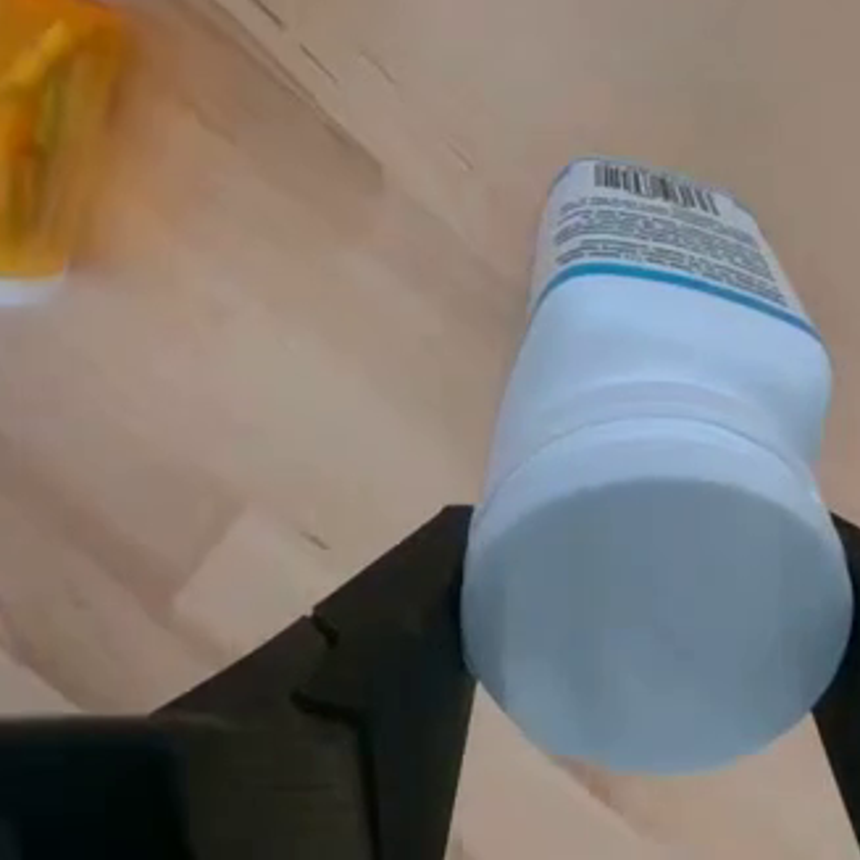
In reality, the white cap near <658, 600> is 3.7 centimetres wide.
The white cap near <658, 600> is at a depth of 7.9 centimetres.
